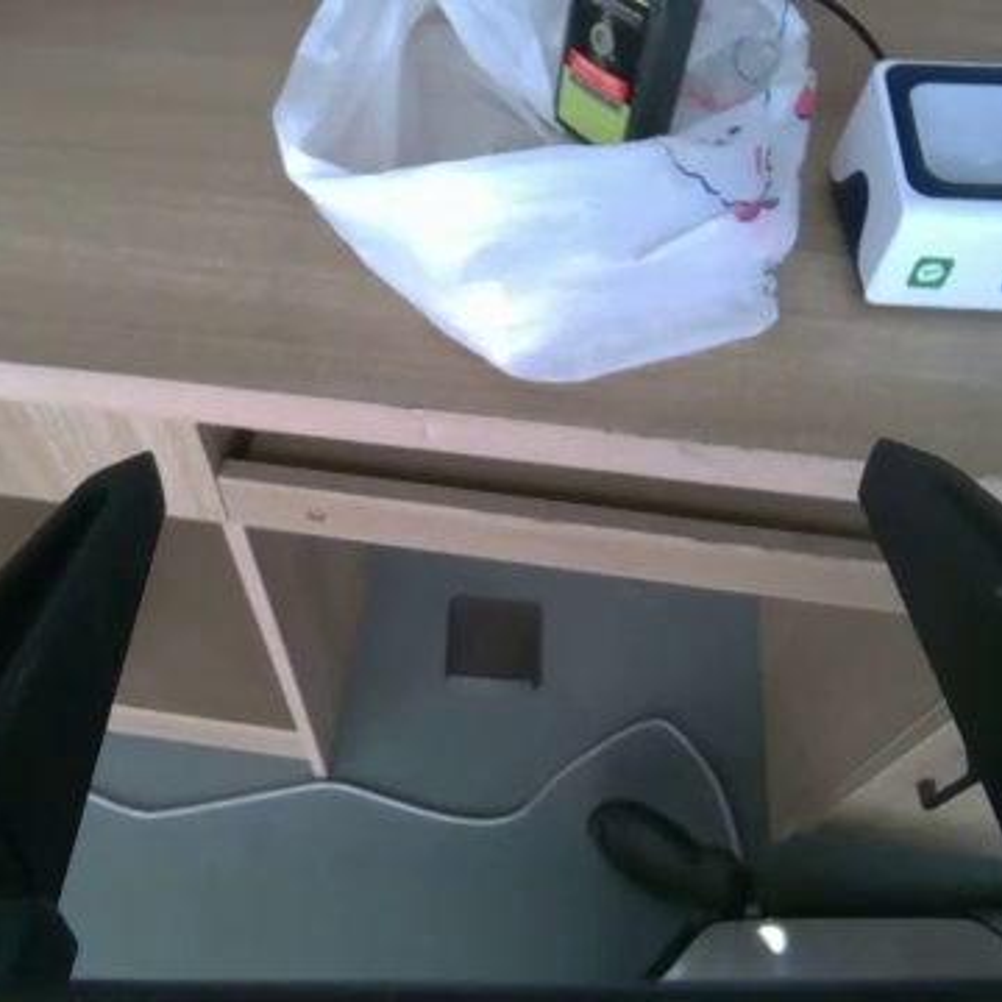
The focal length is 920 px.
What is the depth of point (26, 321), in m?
0.445
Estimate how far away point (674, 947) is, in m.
0.947
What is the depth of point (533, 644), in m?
1.120
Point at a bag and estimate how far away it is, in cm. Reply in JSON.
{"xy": [538, 193], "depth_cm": 36.9}
